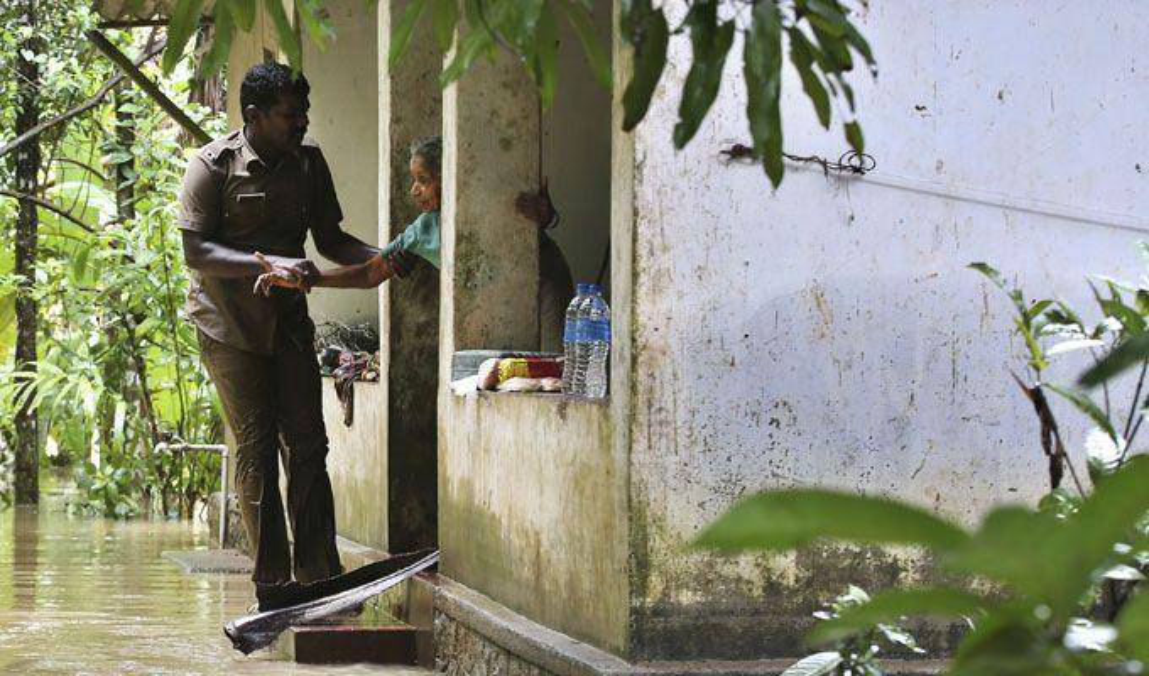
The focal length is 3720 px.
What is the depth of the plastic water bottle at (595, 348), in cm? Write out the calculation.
Edges: (598, 285), (596, 399)
Physical size ≈ 34.2 cm
Size in pixels = sqrt((598 - 596)^2 + (399 - 285)^2) = 114 px
Distance from the camera = focal length * physical size / size in pixels = 3720 * 34.2 / 114 = 1116.0 cm
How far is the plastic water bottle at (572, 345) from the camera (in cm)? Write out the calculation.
Edges: (578, 283), (564, 393)
Physical size ≈ 34.1 cm
Size in pixels = sqrt((578 - 564)^2 + (393 - 283)^2) = 111 px
Distance from the camera = focal length * physical size / size in pixels = 3720 * 34.1 / 111 = 1142.8 cm
